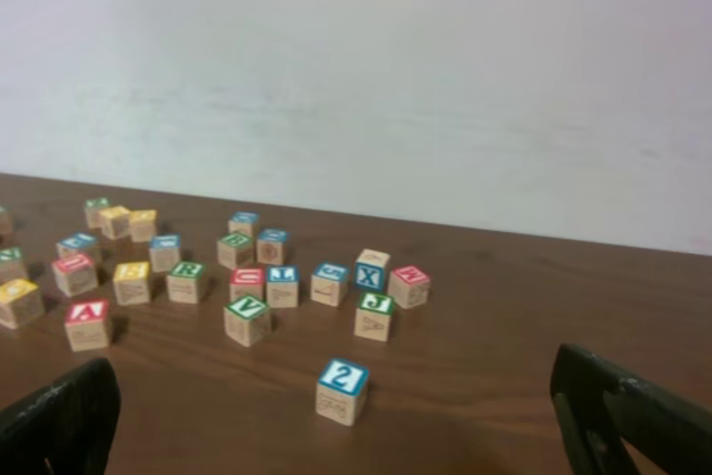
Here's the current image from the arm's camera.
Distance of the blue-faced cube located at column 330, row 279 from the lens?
423 mm.
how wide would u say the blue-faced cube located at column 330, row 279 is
36 mm.
